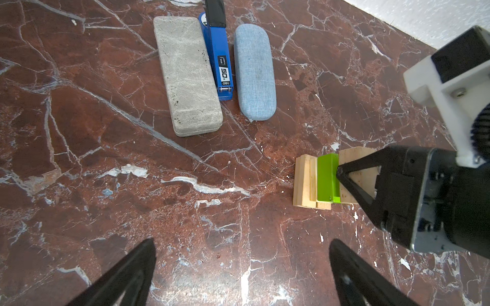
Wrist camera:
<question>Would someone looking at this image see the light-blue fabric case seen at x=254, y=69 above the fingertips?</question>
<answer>Yep.</answer>
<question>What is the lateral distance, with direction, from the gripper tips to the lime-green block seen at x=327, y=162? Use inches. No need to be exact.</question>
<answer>5 right</answer>
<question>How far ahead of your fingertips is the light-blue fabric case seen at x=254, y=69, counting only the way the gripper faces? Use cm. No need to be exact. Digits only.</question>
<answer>23</answer>
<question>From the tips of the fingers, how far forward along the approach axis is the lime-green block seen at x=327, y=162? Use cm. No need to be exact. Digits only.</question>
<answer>14</answer>
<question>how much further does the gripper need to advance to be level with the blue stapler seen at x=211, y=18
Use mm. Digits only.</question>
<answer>240</answer>
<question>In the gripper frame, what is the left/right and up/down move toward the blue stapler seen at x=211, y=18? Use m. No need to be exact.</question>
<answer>0.04 left, 0.14 up</answer>
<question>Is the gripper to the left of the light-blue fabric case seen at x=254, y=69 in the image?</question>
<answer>Yep.</answer>
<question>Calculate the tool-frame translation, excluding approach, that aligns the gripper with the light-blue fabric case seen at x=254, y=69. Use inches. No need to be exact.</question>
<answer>1 right, 3 up</answer>
